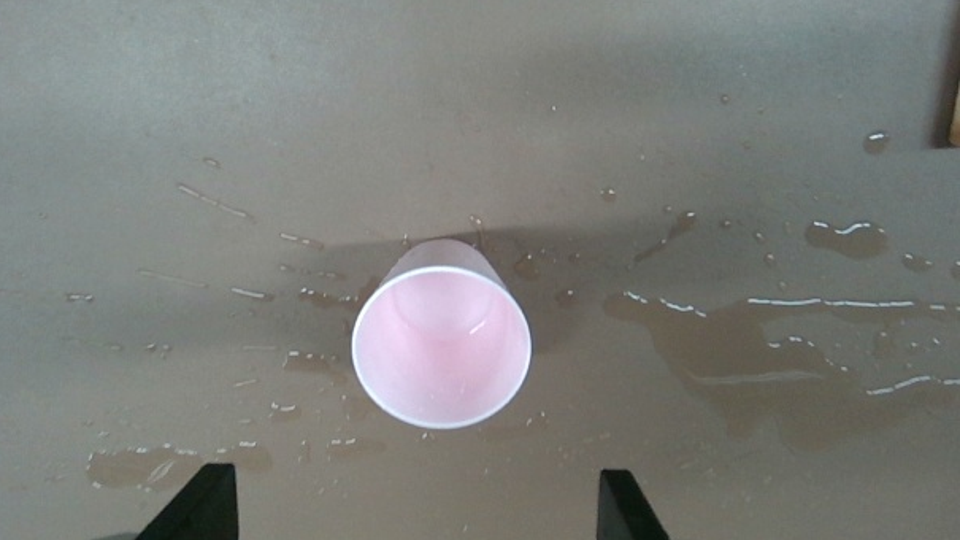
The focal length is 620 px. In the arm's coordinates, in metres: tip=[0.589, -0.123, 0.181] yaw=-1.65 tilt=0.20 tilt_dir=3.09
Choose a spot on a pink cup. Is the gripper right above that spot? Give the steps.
Pink cup: at (440, 334)
Where the gripper would land: (435, 289)
Gap right in the picture ≈ 0.001 m
Gap up in the picture ≈ -0.026 m
Picture right, in the arm's axes = (cos(yaw), sin(yaw)) = (cos(-1.65), sin(-1.65)) = (-0.079, -0.997)
Picture up, in the arm's axes = (-sin(yaw), cos(yaw)) = (0.997, -0.079)
Move = gap right × picture right + gap up × picture up = 0.001 × (-0.079, -0.997) + (-0.026) × (0.997, -0.079) = (-0.026, 0.001) m
New position = tip + move = (0.589, -0.123) + (-0.026, 0.001) = (0.563, -0.122) m
Length of the move = √((-0.026)² + 0.001²) = 0.026 m
Lined up (within 0.02 m)? 0.026 ≥ 0.02, so no
